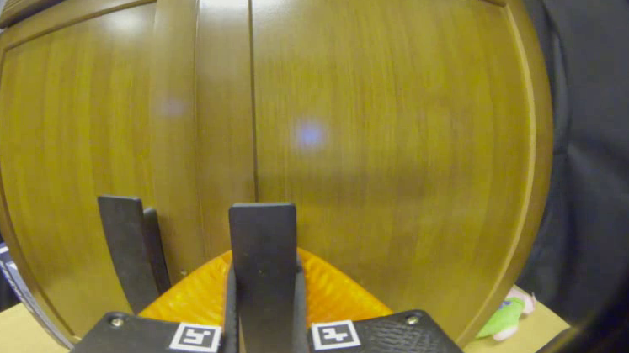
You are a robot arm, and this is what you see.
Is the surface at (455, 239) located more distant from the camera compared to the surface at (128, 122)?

Yes

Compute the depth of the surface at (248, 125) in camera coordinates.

About 14.5 cm.

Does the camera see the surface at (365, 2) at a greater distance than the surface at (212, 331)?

Yes

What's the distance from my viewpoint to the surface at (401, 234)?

It's roughly 16.8 cm from the lens.

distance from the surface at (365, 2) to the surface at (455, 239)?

Around 19.0 cm, point to point.

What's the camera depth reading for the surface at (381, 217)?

16.4 cm, roughly.

